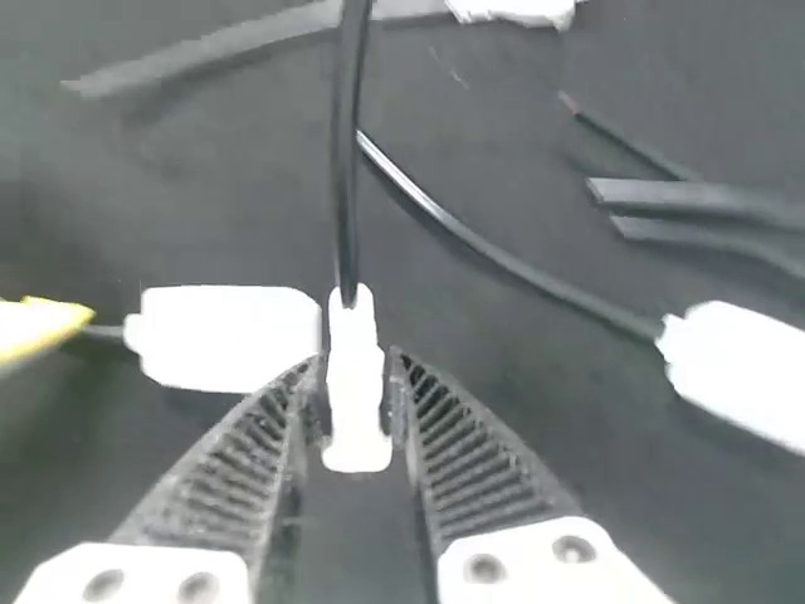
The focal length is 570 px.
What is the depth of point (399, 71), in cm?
19.9
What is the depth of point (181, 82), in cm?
19.8
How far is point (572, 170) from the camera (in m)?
0.20
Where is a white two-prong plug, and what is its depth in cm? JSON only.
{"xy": [355, 423], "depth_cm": 12.5}
